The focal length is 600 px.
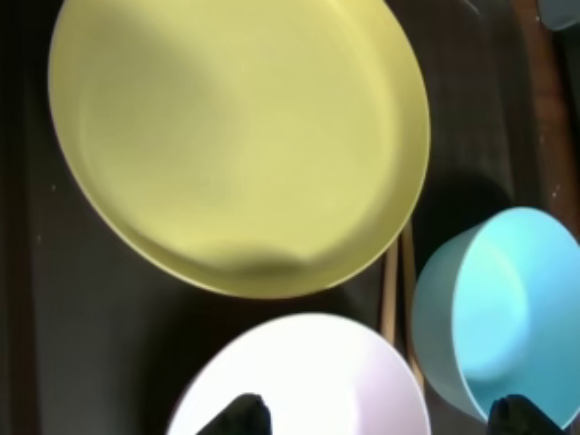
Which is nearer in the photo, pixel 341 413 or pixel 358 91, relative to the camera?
pixel 341 413

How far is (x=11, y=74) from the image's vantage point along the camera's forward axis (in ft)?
0.873

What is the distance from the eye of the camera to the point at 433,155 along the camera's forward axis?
1.144ft

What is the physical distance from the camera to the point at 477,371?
1.109 ft

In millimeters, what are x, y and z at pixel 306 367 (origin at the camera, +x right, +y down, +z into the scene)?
(9, 74, 298)

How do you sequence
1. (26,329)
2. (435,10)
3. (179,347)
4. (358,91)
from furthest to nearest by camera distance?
(435,10) > (358,91) > (179,347) > (26,329)

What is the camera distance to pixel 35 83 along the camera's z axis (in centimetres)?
27.0

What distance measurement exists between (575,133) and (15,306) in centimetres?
35.8

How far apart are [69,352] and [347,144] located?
166 mm

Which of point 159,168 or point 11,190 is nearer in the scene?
point 11,190

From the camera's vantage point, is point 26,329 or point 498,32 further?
point 498,32

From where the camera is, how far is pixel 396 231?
0.309m

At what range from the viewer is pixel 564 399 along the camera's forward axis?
1.033 ft

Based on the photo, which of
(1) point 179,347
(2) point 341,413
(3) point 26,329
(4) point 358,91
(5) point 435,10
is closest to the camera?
(3) point 26,329

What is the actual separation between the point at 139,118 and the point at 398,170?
136 mm

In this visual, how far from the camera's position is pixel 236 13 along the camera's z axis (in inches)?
12.02

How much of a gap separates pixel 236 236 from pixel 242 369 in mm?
61

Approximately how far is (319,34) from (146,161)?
0.382ft

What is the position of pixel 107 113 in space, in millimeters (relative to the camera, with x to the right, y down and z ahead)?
(-77, -45, 273)

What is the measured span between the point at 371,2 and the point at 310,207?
0.116 m

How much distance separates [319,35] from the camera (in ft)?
1.056

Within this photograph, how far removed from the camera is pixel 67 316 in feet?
0.856

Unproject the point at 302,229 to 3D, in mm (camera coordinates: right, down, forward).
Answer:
(8, 6, 305)
